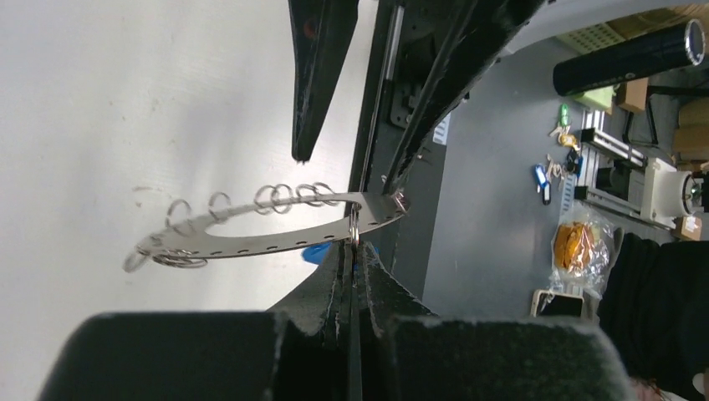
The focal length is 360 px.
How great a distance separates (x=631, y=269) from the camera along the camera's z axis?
3.062 feet

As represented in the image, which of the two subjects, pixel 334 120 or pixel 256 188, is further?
pixel 334 120

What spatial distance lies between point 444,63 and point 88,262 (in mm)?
379

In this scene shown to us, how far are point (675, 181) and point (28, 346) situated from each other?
1.19m

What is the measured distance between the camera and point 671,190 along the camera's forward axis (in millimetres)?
856

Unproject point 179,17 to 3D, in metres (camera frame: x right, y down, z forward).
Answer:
(-0.190, -0.196, 0.378)

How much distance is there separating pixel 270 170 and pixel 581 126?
679mm

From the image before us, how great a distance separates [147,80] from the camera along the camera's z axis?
0.36 m

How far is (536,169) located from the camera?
2.261 feet

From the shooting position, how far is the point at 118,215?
0.35 meters

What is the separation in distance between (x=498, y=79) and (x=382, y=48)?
24.5 cm

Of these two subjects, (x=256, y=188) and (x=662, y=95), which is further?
(x=662, y=95)

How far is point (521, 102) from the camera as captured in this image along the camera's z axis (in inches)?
26.21

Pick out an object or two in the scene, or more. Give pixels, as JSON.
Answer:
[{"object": "keyring", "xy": [252, 238]}]

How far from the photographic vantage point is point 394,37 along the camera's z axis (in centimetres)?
51.9

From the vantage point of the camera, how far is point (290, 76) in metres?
0.44

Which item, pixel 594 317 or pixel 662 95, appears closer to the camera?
pixel 594 317

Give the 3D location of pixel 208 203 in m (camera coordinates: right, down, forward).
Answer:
(-0.165, 0.000, 0.396)
